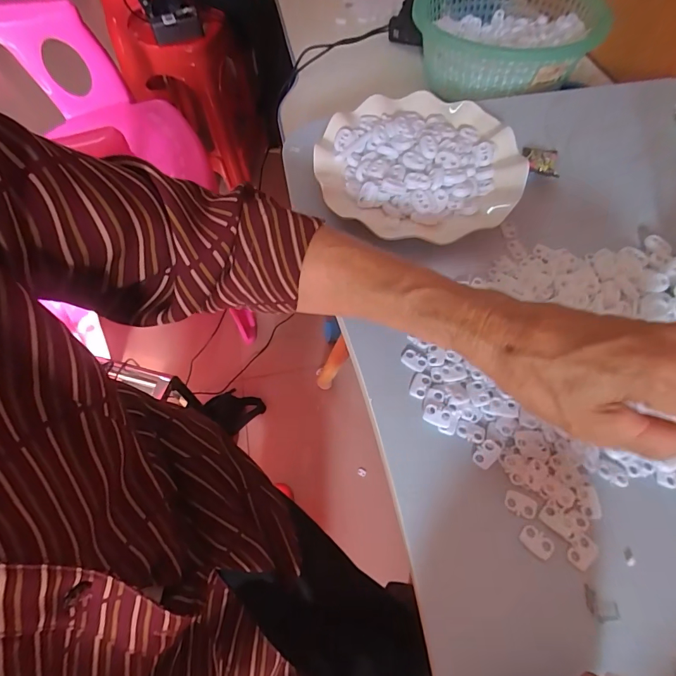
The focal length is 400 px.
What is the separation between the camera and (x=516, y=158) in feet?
1.173

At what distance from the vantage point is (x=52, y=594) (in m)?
0.204

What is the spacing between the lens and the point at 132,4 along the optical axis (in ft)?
4.243

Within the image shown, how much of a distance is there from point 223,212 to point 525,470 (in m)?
0.252

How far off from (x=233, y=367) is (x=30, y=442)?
2.994ft

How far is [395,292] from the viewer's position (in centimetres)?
23.6

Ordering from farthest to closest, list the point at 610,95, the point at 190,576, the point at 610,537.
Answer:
the point at 610,95 → the point at 190,576 → the point at 610,537

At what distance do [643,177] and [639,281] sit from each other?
0.148 m

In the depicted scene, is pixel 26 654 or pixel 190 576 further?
pixel 190 576

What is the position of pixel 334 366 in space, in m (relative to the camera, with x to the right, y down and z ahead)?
(-0.008, 0.063, 0.881)

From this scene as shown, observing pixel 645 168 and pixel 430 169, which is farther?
pixel 645 168

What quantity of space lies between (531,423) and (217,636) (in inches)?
11.53

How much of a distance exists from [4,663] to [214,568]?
6.68 inches

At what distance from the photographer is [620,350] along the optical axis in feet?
0.596

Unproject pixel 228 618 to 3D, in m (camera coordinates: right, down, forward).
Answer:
(-0.089, 0.228, 0.328)

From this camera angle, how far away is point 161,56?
4.006 ft

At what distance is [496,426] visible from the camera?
0.265 meters

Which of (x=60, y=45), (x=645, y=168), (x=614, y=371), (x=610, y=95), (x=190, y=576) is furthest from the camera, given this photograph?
(x=60, y=45)

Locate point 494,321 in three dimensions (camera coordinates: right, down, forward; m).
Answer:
(0.082, -0.009, 0.212)

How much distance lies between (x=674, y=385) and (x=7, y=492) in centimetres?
30.2

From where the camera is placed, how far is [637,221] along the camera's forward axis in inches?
13.72

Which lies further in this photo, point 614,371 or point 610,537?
point 610,537

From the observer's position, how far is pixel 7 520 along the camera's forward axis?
184mm
